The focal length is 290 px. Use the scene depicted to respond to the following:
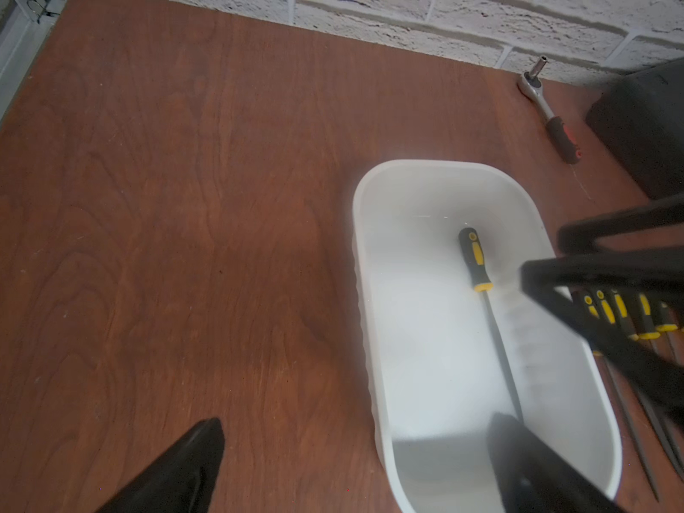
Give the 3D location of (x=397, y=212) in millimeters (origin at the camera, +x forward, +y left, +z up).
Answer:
(291, -58, 42)

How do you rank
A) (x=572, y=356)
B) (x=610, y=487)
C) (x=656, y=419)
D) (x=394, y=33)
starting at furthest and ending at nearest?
(x=394, y=33) > (x=656, y=419) > (x=572, y=356) > (x=610, y=487)

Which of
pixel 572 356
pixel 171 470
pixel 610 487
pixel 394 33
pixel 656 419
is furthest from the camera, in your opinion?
pixel 394 33

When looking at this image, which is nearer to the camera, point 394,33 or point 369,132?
point 369,132

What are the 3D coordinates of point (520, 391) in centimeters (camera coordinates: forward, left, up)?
(24.3, -15.9, -11.2)

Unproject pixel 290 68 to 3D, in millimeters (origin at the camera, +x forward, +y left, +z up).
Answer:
(358, 62, 215)

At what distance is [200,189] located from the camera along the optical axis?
280mm

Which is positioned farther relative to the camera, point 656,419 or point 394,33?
point 394,33

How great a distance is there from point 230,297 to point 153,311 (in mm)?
57

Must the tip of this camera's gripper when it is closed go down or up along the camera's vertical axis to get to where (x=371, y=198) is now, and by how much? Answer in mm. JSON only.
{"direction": "up", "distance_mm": 101}

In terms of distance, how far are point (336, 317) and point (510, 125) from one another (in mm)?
346

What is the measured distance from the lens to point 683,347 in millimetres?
279

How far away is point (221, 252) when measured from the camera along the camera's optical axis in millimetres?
260

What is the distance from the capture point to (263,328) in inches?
9.44

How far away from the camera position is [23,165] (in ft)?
0.878

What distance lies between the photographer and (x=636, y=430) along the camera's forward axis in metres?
0.246

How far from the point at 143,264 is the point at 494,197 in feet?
1.062

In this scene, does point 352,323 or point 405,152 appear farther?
point 405,152

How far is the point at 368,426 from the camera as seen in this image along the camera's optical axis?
22.1cm

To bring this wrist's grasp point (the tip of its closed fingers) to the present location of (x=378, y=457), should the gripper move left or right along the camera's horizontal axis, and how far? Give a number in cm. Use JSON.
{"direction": "right", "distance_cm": 2.1}

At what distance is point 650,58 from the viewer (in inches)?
16.90

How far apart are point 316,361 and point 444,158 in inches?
10.18

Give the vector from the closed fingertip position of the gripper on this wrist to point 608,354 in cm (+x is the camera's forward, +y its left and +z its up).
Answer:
(2.0, -10.8, 1.2)

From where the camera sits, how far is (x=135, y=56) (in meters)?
0.332

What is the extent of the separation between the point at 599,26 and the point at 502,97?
0.609ft

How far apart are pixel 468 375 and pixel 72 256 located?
339 mm

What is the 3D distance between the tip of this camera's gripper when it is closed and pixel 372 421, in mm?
147
